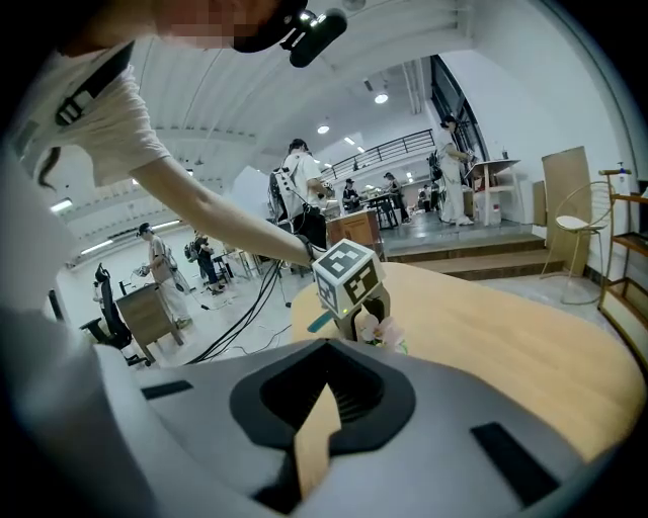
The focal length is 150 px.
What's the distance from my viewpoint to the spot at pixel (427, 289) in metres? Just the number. 0.39
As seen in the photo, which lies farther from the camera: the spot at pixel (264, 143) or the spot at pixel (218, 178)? spot at pixel (218, 178)
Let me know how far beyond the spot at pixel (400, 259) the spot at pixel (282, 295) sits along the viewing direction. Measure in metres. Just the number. 0.33
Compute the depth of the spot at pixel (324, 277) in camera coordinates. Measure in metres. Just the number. 0.20
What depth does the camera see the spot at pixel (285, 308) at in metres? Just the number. 1.57
